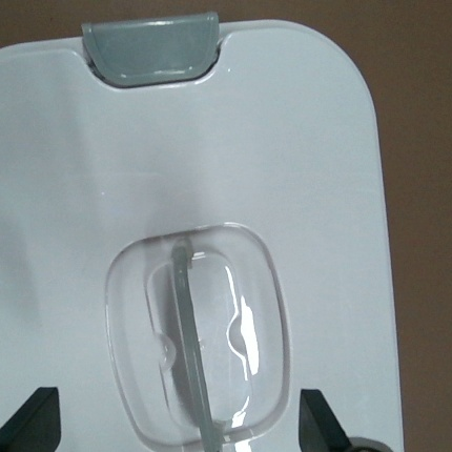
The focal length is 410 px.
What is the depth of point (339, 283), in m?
0.24
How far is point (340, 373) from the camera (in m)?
0.25
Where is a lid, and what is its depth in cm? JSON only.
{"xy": [165, 251], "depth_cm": 21.6}
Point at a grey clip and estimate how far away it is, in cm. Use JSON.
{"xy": [167, 49], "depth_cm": 19.2}
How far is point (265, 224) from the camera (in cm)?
22.2
